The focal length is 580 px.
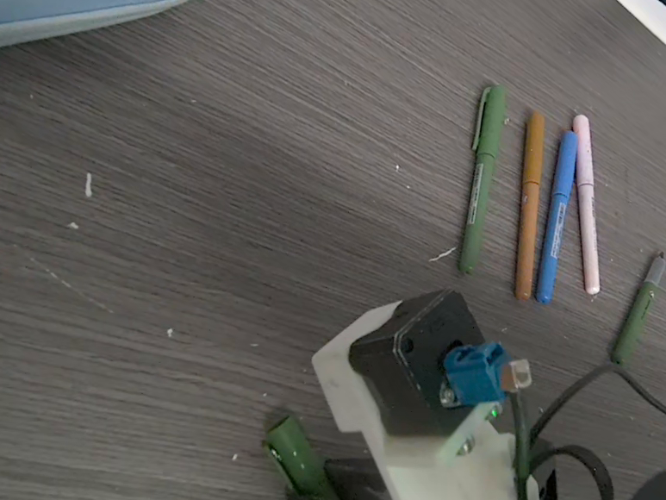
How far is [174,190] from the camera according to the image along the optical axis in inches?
11.30

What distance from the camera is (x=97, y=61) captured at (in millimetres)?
287

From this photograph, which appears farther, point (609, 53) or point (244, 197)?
point (609, 53)

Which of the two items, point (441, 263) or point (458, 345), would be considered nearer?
point (458, 345)

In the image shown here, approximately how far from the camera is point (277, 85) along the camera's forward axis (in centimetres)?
32.9

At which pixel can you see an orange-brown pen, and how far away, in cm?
(530, 207), 38.9 cm

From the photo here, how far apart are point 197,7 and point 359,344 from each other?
0.225 m

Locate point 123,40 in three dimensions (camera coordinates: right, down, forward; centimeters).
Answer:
(-9.4, -9.2, 29.6)

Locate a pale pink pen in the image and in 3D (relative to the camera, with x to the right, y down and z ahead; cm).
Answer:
(586,204), at (19.9, -3.3, 42.2)

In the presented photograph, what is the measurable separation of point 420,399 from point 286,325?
144 mm

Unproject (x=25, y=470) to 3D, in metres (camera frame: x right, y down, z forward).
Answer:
(-0.107, 0.075, 0.233)

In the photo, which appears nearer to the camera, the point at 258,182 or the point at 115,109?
the point at 115,109

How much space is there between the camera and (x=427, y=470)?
0.170 meters

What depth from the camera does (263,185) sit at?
30.8 centimetres

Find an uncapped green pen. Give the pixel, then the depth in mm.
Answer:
(637, 309), 419 mm

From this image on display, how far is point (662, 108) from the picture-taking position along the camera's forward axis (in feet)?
1.761

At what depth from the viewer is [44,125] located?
26.9 centimetres

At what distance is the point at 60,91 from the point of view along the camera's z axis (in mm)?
276

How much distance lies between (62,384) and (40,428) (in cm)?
1.6

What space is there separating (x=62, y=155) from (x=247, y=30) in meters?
0.117
